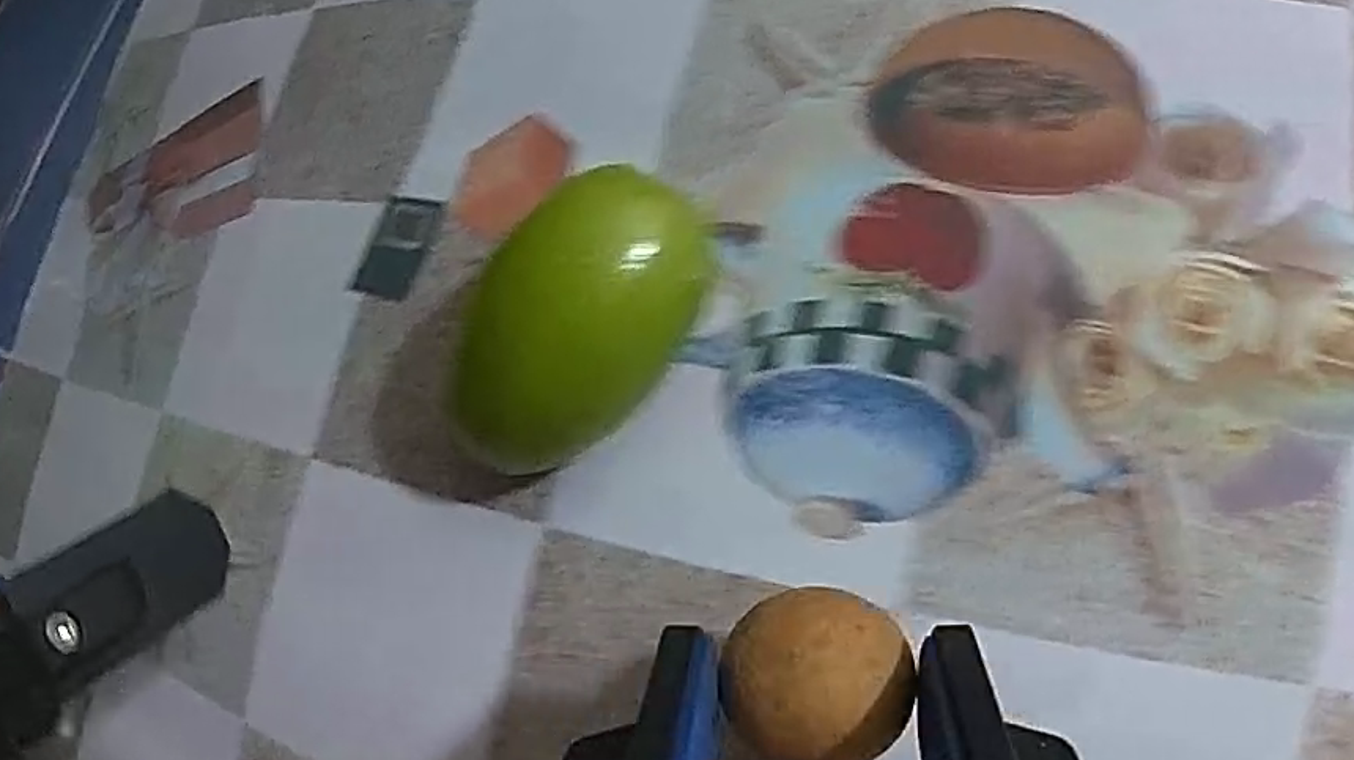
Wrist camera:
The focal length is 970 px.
Rotate the picture so its right edge becomes the top. Is the green mango located at (x=580, y=339) now below or above the small round tan fruit located at (x=816, y=677)?
(A) above (B) below
B
Were the photo printed and hung upside down on a wall, which of the green mango located at (x=580, y=339) or the small round tan fruit located at (x=816, y=677) would be seen nearer the ceiling?
(A) the small round tan fruit (B) the green mango
A
